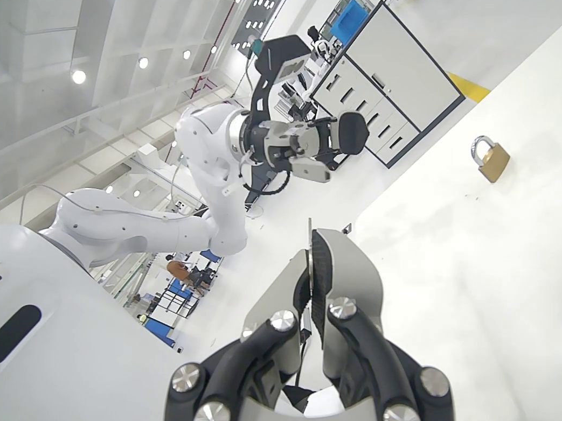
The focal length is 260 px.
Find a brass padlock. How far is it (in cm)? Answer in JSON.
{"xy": [495, 160], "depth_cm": 34.5}
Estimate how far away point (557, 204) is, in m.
0.260
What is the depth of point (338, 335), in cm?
8.2
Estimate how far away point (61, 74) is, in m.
3.213
